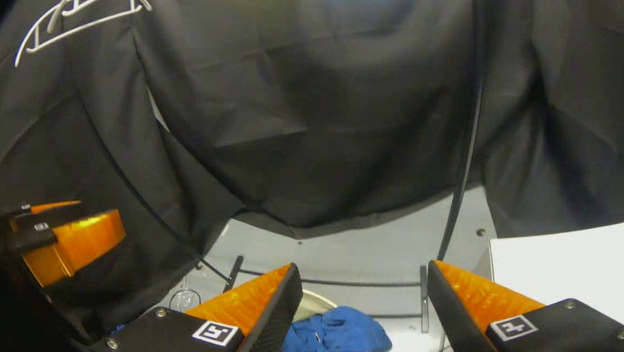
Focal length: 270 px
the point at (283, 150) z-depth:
983 mm
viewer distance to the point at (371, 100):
834 mm
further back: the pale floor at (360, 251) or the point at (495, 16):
the pale floor at (360, 251)
